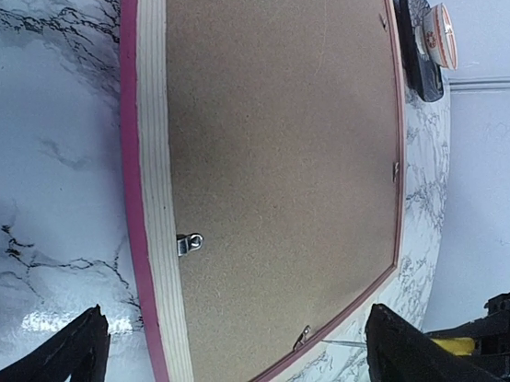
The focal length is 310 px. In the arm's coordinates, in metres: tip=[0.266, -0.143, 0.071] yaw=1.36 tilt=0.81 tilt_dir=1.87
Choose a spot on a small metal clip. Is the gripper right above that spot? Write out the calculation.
Small metal clip: at (187, 243)
Going straight down, the gripper lands at: (163, 283)
Error right in the picture ≈ 0.019 m
Error up in the picture ≈ 0.013 m
Picture right, in the arm's axes = (cos(yaw), sin(yaw)) = (cos(1.36), sin(1.36)) = (0.209, 0.978)
Picture up, in the arm's axes = (-sin(yaw), cos(yaw)) = (-0.978, 0.209)
Move = error right * picture right + error up * picture up = 0.019 * (0.209, 0.978) + 0.013 * (-0.978, 0.209) = (-0.009, 0.021) m
Target = tip + move = (0.266, -0.143) + (-0.009, 0.021) = (0.257, -0.122) m
Length of the move = sqrt((-0.009)^2 + 0.021^2) = 0.023 m
Lined up (within 0.02 m)? 0.023 >= 0.02, so no
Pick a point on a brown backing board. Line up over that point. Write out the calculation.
Brown backing board: at (285, 147)
Going straight down, the gripper lands at: (163, 283)
Error right in the picture ≈ 0.093 m
Error up in the picture ≈ 0.057 m
Picture right, in the arm's axes = (cos(yaw), sin(yaw)) = (cos(1.36), sin(1.36)) = (0.209, 0.978)
Picture up, in the arm's axes = (-sin(yaw), cos(yaw)) = (-0.978, 0.209)
Move = error right * picture right + error up * picture up = 0.093 * (0.209, 0.978) + 0.057 * (-0.978, 0.209) = (-0.036, 0.103) m
Target = tip + move = (0.266, -0.143) + (-0.036, 0.103) = (0.230, -0.040) m
Length of the move = sqrt((-0.036)^2 + 0.103^2) = 0.109 m
Lined up already (within 0.02 m)? 0.109 >= 0.02, so no
